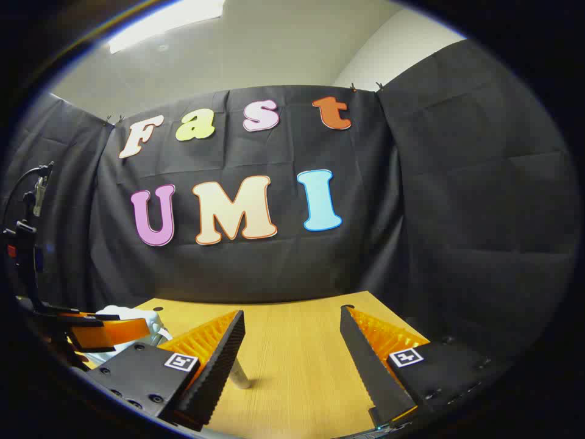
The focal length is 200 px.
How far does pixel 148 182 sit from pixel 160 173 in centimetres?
9.0

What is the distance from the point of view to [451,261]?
0.61 m

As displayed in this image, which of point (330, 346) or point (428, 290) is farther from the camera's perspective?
point (428, 290)

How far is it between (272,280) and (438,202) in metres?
0.85

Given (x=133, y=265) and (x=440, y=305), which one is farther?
(x=133, y=265)

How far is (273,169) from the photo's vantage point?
93.2 centimetres

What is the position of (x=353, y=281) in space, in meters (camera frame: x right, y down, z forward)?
(0.293, 0.332, 0.860)

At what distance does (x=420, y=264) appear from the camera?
0.79 meters

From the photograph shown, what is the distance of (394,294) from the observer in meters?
0.86

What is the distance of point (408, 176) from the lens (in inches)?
35.34

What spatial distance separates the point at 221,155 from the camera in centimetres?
91.7

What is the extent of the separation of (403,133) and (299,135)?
0.61 m

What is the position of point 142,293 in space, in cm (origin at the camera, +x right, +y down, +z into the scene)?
(-80.3, 44.1, 75.3)

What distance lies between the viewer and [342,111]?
1.09 metres

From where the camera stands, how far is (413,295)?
2.638ft

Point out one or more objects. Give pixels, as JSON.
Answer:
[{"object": "suitcase", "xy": [136, 317]}, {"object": "pale tube", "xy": [239, 375]}]

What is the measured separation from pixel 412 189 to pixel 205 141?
3.736 feet

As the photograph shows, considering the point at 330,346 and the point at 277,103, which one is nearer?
the point at 330,346
